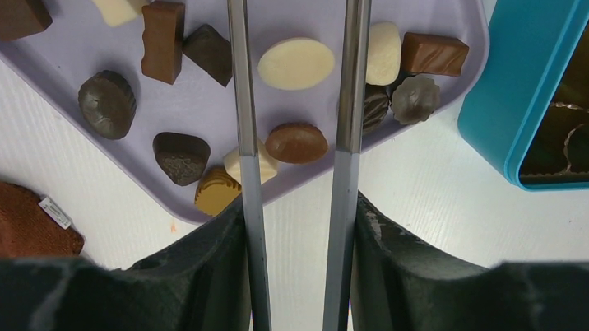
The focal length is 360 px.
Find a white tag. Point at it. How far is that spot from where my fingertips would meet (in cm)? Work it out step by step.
Where the fingertips would meet: at (301, 190), depth ≈ 14.9 cm
White tag: at (47, 204), depth ≈ 22.1 cm
Ahead = object depth - fingertip depth = 22.1 - 14.9 = 7.2 cm
Right of the fingertips ≈ -16.0 cm
Down from the fingertips ≈ 1.8 cm
Distance = √(ahead² + right² + down²) = √(7.2² + (-16.0)² + 1.8²) = 17.6 cm
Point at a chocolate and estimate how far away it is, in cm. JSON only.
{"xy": [6, 0], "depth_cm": 14.8}
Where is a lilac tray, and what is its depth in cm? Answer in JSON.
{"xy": [427, 0], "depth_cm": 19.4}
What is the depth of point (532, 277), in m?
0.03
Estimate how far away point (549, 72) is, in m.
0.17
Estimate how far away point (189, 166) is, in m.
0.21
